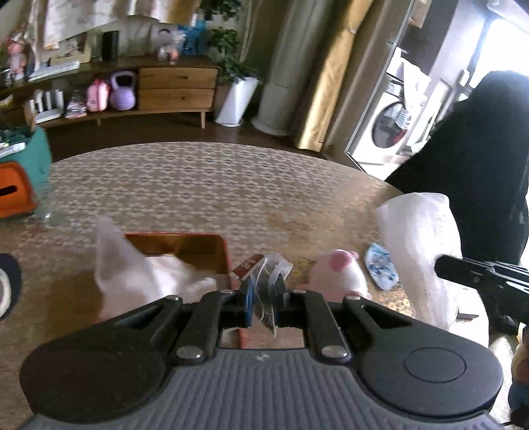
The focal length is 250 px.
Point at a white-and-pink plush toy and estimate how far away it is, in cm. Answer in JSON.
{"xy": [337, 275], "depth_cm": 35.5}
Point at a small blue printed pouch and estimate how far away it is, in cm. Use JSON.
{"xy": [380, 268], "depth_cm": 48.2}
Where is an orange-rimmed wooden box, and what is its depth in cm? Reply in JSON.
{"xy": [198, 243], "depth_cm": 37.6}
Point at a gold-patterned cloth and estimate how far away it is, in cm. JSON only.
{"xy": [205, 185], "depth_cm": 53.1}
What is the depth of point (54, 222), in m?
0.352
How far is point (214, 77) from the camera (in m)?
1.383
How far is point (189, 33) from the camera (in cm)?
130.3
